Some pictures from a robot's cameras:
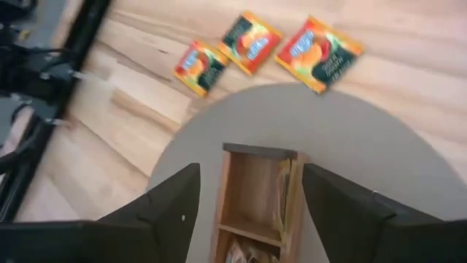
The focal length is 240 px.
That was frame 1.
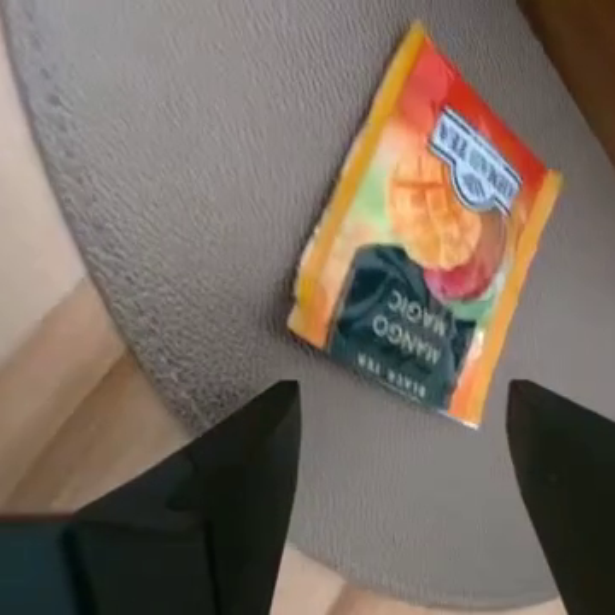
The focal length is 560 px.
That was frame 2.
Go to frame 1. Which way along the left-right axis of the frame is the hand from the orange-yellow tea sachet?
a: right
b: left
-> b: left
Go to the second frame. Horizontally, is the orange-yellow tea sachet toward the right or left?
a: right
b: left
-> a: right
